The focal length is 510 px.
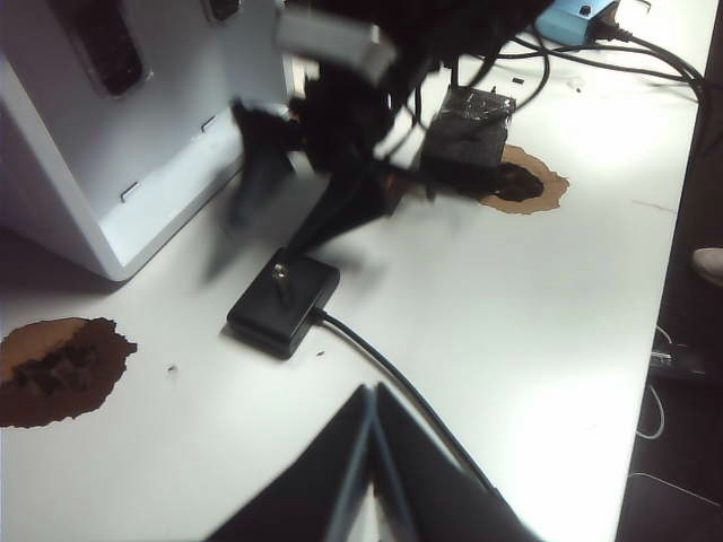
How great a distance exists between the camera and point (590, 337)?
36.0cm

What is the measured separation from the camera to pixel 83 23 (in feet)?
0.991

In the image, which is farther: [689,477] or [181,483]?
[689,477]

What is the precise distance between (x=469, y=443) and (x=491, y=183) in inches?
9.03

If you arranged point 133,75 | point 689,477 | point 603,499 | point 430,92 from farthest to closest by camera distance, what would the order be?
1. point 689,477
2. point 430,92
3. point 133,75
4. point 603,499

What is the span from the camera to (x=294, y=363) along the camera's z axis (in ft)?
1.152

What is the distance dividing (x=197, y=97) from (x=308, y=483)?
442mm

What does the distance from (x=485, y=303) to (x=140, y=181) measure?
297 mm

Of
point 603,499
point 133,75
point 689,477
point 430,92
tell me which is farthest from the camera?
point 689,477

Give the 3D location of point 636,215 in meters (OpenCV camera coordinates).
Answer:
(0.222, -0.048, 0.432)

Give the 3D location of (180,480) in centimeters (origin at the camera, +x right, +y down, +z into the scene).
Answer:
(-11.6, 12.6, 31.2)

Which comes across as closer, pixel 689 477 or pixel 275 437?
pixel 275 437

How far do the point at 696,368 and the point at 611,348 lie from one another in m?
0.844

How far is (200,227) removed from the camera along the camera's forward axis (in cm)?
42.4

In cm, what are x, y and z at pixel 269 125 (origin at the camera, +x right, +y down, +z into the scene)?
(-6.9, -9.9, 34.7)

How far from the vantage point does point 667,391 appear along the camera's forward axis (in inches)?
40.35

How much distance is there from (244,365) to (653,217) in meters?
0.350

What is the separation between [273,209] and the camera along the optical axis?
0.433 meters

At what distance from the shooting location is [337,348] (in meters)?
0.355

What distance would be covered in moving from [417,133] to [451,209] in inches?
3.94

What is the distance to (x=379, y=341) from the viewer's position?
0.356 meters

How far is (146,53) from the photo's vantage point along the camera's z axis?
14.86 inches

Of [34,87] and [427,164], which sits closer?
[34,87]
